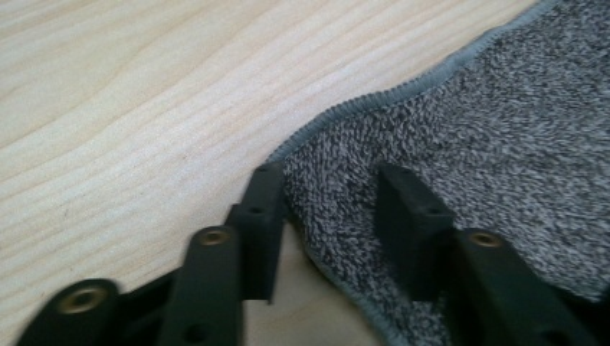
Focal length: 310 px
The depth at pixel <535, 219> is 3.7 in.
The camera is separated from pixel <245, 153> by 4.7 in.
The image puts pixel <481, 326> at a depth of 2.2 in.
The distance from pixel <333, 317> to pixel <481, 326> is 2.2 in.
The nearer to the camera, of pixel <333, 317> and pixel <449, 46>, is pixel <333, 317>.
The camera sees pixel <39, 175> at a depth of 4.6 in.
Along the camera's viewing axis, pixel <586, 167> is 3.9 in out.
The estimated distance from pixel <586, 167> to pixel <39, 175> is 7.5 in.
